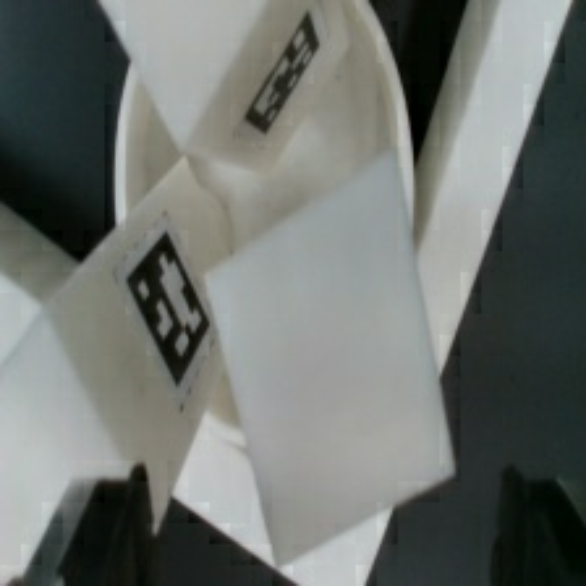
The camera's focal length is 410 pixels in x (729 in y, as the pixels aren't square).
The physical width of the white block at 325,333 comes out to 3 centimeters.
